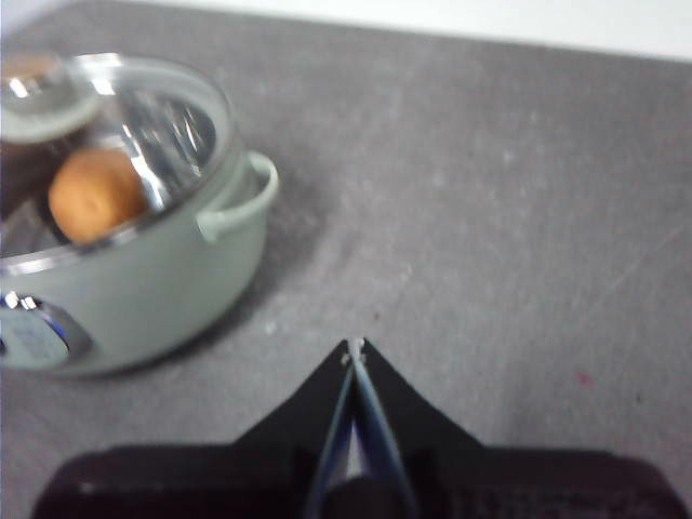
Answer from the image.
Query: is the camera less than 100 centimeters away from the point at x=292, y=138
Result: Yes.
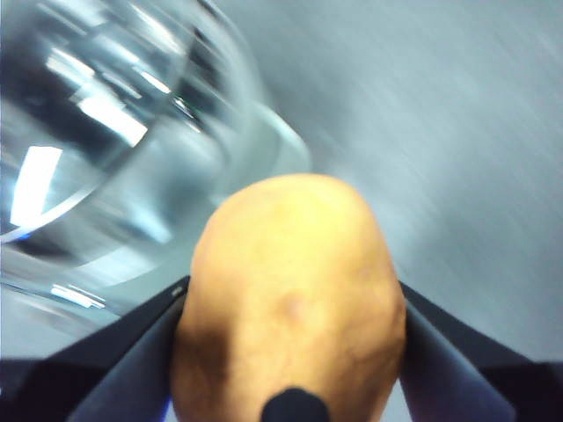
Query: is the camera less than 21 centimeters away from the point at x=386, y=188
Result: No.
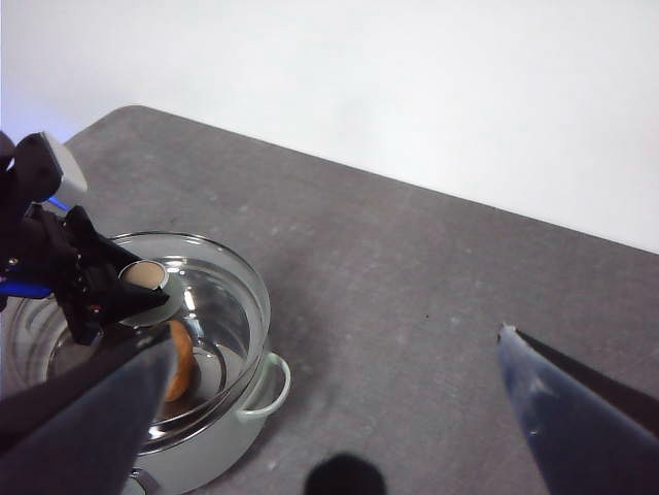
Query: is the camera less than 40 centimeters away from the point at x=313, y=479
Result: No.
